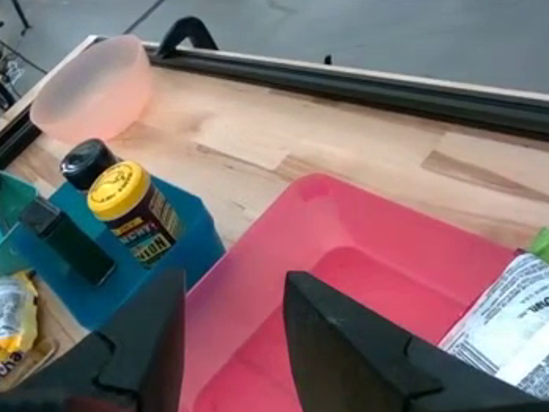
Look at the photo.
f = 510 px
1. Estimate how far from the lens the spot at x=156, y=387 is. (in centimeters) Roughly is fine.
7
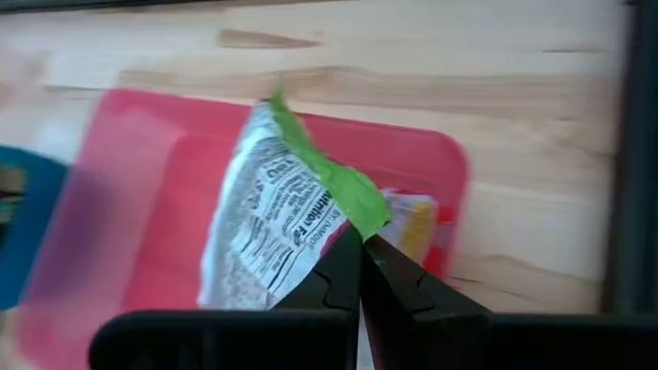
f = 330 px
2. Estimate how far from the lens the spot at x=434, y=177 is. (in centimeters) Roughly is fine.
21
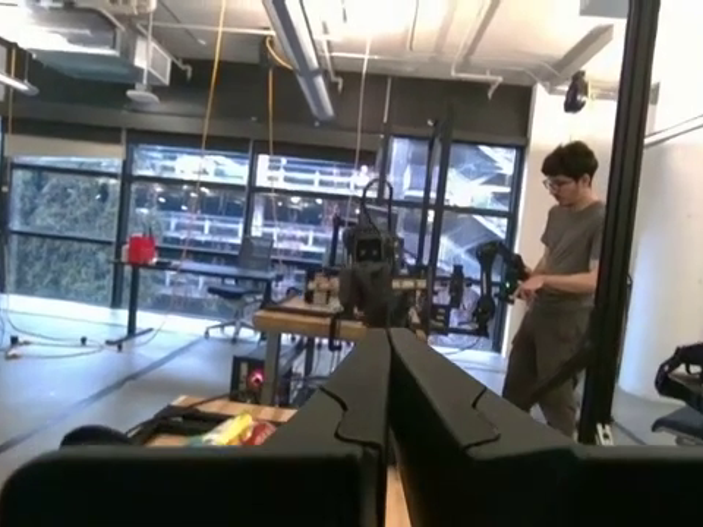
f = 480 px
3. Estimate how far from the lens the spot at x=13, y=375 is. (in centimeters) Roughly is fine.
324
